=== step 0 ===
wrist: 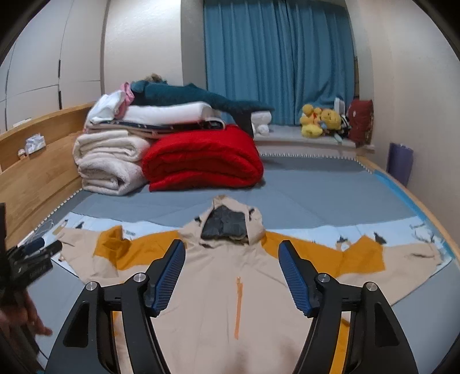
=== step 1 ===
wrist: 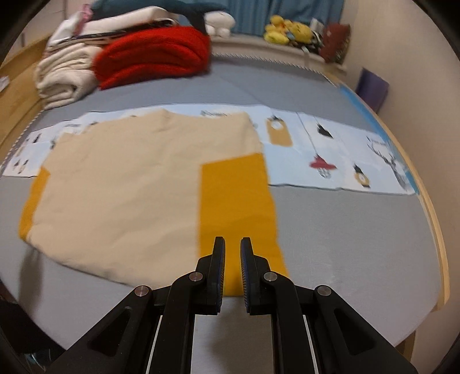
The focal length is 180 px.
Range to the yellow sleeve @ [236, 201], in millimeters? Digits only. 286
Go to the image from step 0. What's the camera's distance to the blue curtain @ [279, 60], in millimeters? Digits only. 1391
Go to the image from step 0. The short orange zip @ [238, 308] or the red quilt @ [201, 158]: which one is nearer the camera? short orange zip
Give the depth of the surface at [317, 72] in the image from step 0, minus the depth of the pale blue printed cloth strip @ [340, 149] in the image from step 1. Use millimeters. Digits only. 958
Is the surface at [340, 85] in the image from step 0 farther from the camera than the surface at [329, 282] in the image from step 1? yes
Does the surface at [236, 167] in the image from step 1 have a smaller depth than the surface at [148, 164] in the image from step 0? yes
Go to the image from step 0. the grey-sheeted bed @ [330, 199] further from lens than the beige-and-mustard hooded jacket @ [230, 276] yes
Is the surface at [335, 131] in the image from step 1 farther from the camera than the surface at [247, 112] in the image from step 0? no
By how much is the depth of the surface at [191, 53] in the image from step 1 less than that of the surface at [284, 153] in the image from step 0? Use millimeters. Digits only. 659
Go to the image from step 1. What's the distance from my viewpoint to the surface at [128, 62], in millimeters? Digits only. 531
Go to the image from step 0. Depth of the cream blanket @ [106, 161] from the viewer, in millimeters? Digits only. 771
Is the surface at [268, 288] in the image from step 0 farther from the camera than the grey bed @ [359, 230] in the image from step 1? yes
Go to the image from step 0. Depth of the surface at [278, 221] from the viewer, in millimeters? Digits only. 598
